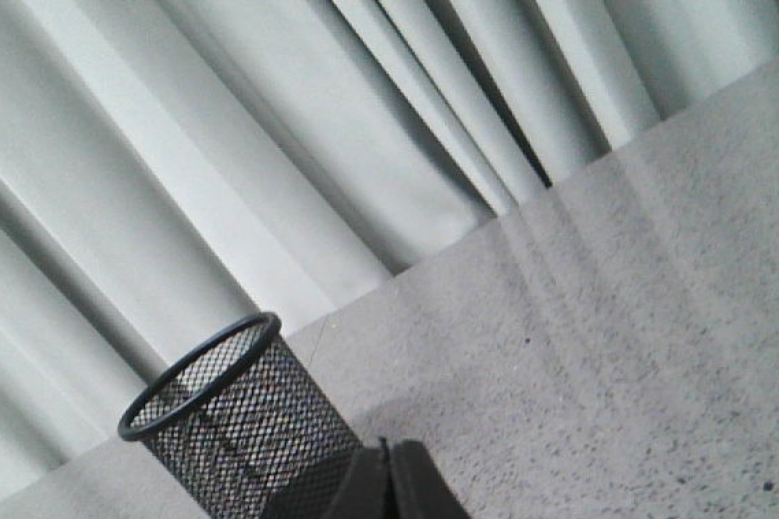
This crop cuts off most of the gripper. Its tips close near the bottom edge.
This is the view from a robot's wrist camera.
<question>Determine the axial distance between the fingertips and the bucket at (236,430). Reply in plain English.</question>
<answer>To be level with the bucket at (236,430), the gripper must still advance 0.152 metres.</answer>
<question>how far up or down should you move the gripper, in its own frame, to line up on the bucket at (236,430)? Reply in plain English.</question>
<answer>The up/down offset of the bucket at (236,430) from the tool axis, in the gripper's own frame, is 0.075 metres down.</answer>
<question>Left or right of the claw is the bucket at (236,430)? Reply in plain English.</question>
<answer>The bucket at (236,430) is positioned to the gripper's left.</answer>
